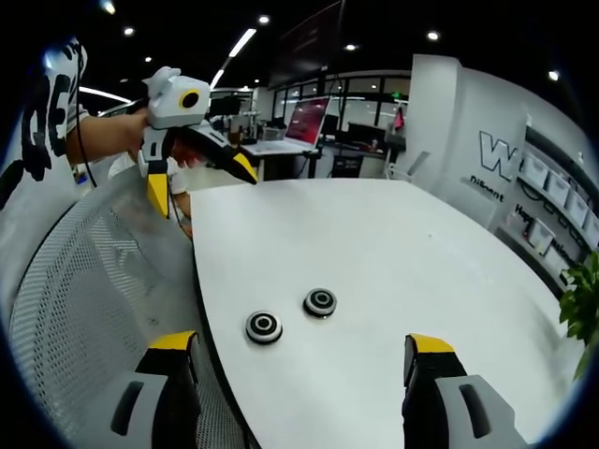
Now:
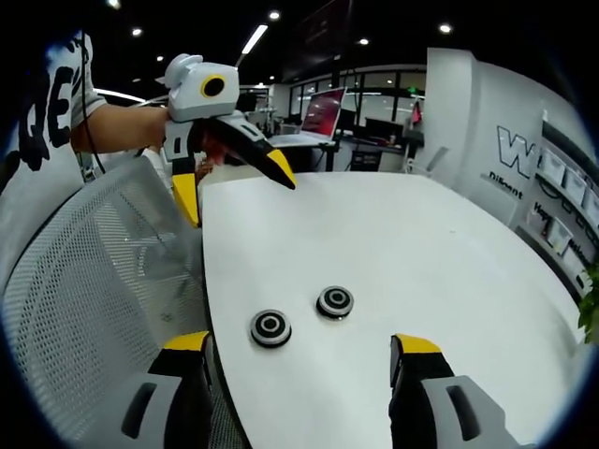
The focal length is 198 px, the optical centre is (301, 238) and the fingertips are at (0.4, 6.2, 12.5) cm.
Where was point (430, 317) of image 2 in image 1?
[410, 316]
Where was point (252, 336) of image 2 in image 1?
[247, 334]
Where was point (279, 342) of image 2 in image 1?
[271, 339]
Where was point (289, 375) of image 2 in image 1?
[282, 371]
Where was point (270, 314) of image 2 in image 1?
[263, 314]
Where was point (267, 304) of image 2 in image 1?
[258, 305]
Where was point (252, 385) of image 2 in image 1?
[250, 379]
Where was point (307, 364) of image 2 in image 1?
[297, 361]
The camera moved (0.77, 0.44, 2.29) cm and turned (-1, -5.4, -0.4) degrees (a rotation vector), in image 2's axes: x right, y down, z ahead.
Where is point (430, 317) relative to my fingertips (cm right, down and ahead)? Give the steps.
Match in image 1: (410, 316)
Lens distortion: too large to triangulate
Estimated depth ≈ 21.8 cm
Right of the camera ≈ 17.9 cm
Down from the camera ≈ 11.1 cm
From the fingertips = (right, down, depth) - fingertips = (17.9, 11.1, 21.8) - (0.4, 6.2, 12.5) = (17.5, 4.9, 9.3) cm
Between the fingers? no
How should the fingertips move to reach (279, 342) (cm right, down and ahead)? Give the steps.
Match in image 1: (271, 339)
Lens distortion: too large to triangulate
Estimated depth ≈ 17.5 cm
Right of the camera ≈ -2.2 cm
Down from the camera ≈ 10.2 cm
From the fingertips = (right, down, depth) - fingertips = (-2.2, 10.2, 17.5) - (0.4, 6.2, 12.5) = (-2.6, 4.0, 5.0) cm
Between the fingers? no
